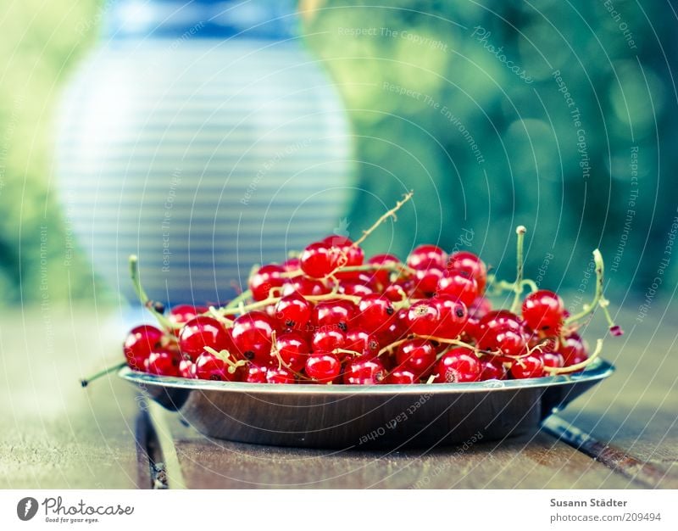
Guess how far the berry stem near <277, 299> is from the lens. In cm, please. Just the number.
Answer:
35.0
Find the depth of the thin stalk near <519, 268>. In cm, please. Just the number.
Answer:
36.5
Find the real distance, not the image one, between the thin stalk near <519, 268> and the cluster of redcurrants near <361, 324>. In cm, please. Just the number.
Answer:
5.6
Could you work out the distance between the berry stem near <277, 299> and the spot at <514, 442>, in cm? Just the number.
Answer:
8.0
Measure the straight-line distance from the silver bowl near <367, 410> to the bowl rim near <382, 388>. In cm, please. Just the number.
Answer:
1.0
Distance of the bowl rim near <382, 388> from the lens, in cm? Just the number.
Answer:
30.7
